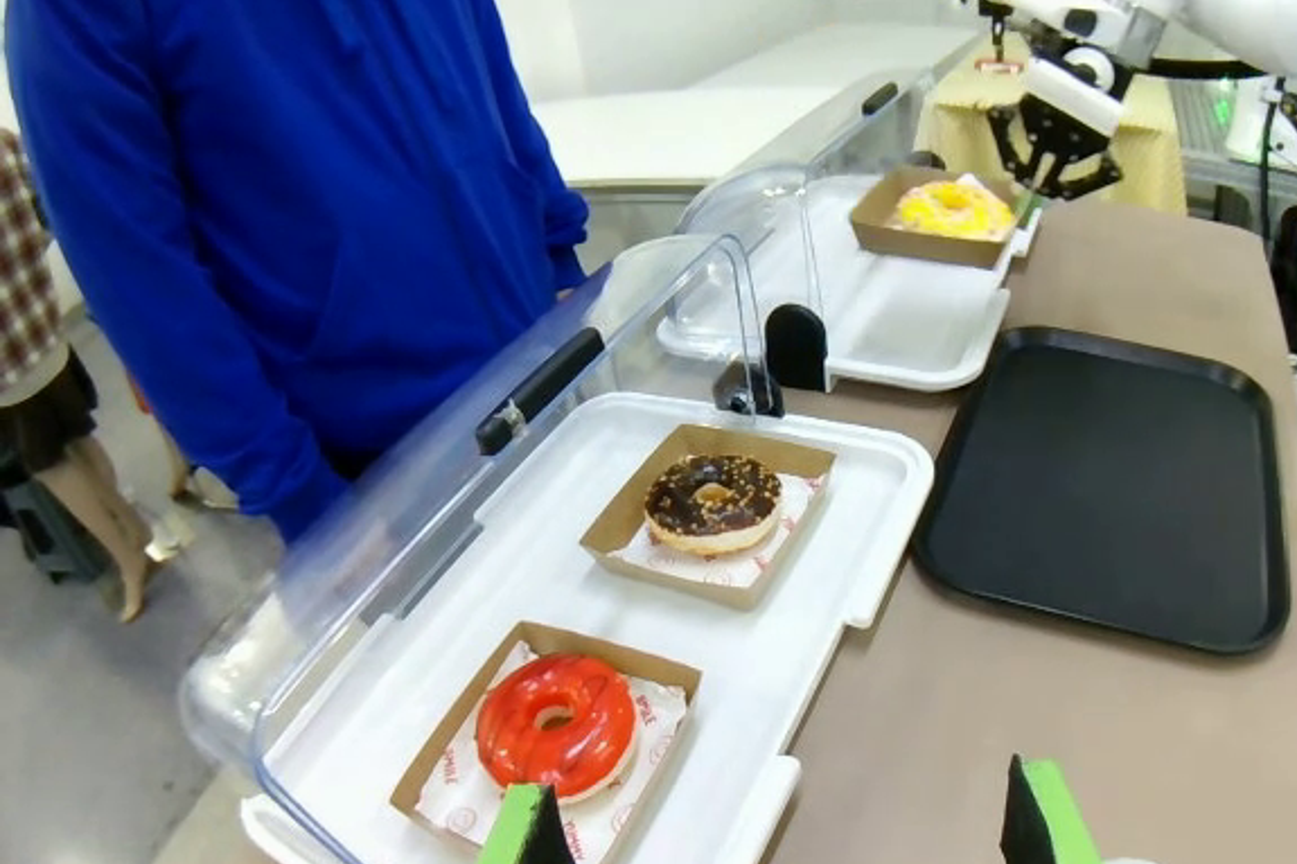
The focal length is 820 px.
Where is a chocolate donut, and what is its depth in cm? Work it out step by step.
Position in the image: (713, 504)
Edges: (646, 505), (779, 505)
Apparent size = 779 - 646 = 133 px
Physical size: about 9.2 cm
Distance from the camera = focal length * physical size / apparent size = 820 * 9.2 / 133 = 56.7 cm
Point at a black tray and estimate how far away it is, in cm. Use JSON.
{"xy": [1106, 492], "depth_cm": 55.7}
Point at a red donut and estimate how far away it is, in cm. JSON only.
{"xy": [558, 723], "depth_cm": 44.1}
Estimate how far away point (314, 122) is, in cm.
50.4
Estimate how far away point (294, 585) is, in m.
0.320
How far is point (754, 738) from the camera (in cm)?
45.1
